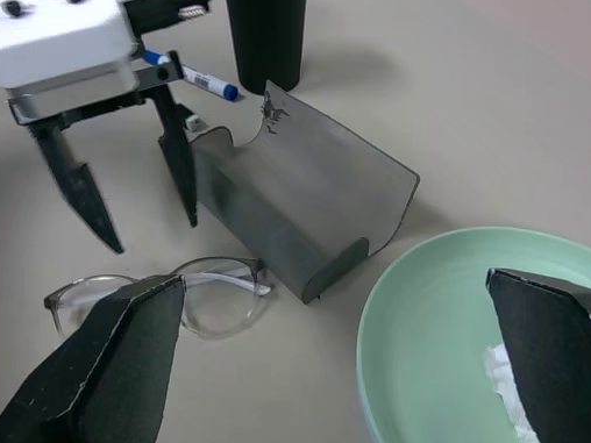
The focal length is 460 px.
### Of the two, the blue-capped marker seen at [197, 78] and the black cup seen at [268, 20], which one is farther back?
I think the blue-capped marker.

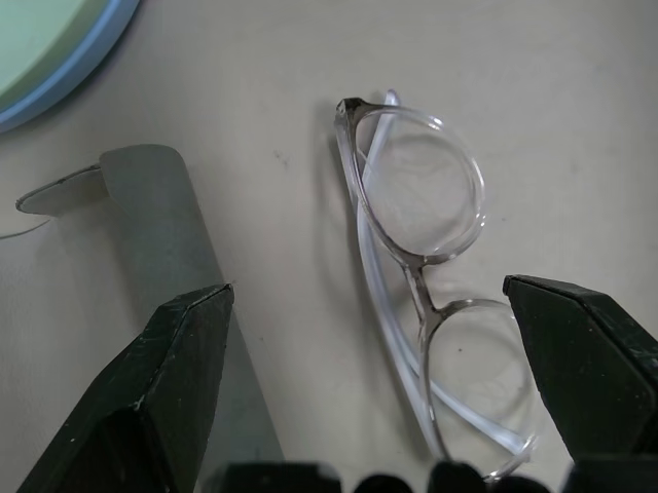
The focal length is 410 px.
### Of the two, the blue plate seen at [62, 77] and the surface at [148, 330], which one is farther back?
I think the blue plate seen at [62, 77].

